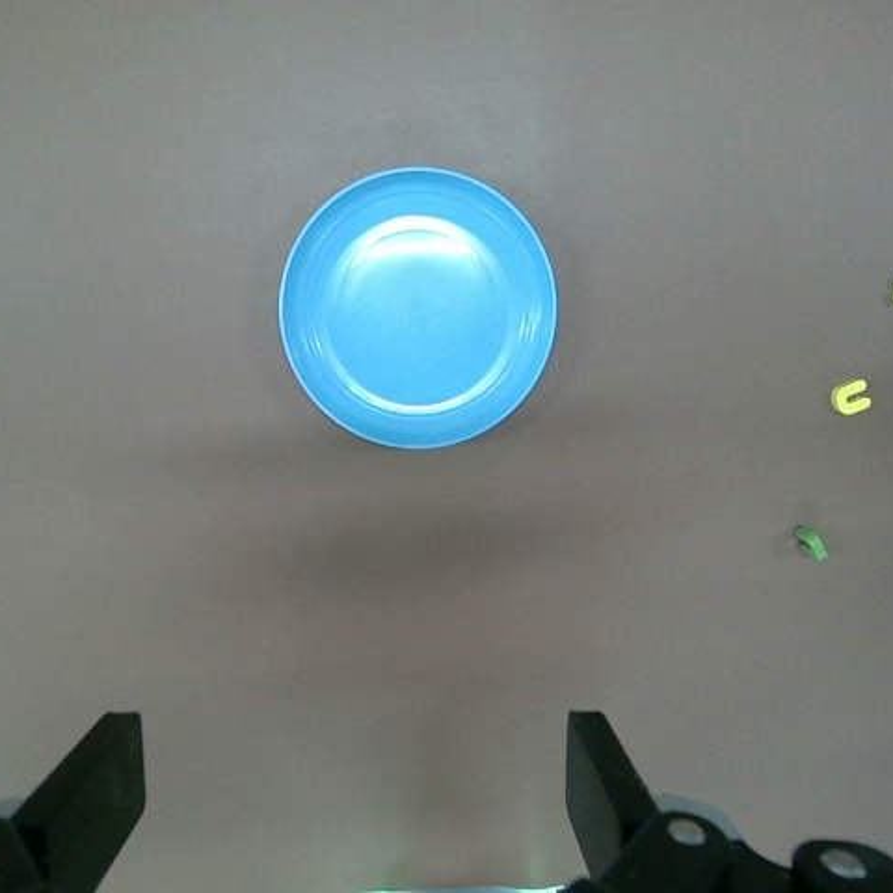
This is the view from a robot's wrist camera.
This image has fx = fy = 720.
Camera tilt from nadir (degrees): 13
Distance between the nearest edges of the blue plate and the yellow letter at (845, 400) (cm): 22.4
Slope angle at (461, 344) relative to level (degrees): 3
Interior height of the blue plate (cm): 1.6
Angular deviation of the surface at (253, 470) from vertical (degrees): 90
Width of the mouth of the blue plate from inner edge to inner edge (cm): 18.5
